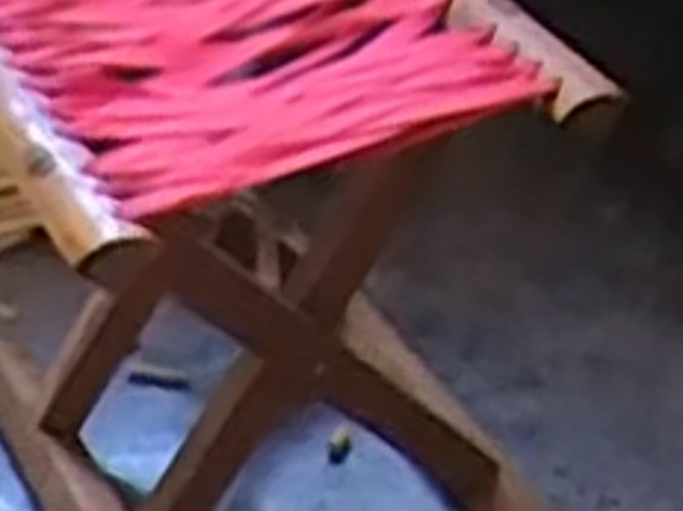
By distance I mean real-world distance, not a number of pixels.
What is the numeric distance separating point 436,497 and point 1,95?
327 mm

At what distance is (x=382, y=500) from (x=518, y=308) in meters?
0.187

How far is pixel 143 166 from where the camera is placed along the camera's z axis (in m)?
0.734

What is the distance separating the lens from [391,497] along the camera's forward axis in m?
0.962

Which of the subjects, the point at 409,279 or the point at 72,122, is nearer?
the point at 72,122

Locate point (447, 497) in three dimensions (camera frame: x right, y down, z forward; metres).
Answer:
(0.057, 0.131, 0.928)

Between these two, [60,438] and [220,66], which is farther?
[60,438]

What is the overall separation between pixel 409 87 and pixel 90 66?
0.153 meters

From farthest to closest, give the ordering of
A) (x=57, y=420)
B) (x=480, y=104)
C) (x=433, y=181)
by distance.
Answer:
(x=433, y=181) → (x=57, y=420) → (x=480, y=104)

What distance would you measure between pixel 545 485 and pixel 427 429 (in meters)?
0.098

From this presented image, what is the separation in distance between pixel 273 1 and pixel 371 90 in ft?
0.332

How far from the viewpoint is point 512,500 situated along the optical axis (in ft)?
3.033

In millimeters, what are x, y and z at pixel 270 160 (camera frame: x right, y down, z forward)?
(-30, -40, 726)

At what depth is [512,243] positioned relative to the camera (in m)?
1.097

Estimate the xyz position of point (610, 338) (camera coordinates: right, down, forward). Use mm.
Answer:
(163, 50, 1037)

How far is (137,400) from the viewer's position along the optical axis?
1.050 meters

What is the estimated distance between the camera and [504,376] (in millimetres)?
1051

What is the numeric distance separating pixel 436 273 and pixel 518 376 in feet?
0.321

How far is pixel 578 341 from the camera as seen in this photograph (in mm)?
1049

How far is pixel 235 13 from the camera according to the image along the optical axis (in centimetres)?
83.0

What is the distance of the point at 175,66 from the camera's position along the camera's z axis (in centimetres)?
80.9

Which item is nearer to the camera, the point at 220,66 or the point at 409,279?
the point at 220,66

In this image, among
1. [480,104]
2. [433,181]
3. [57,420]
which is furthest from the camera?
[433,181]
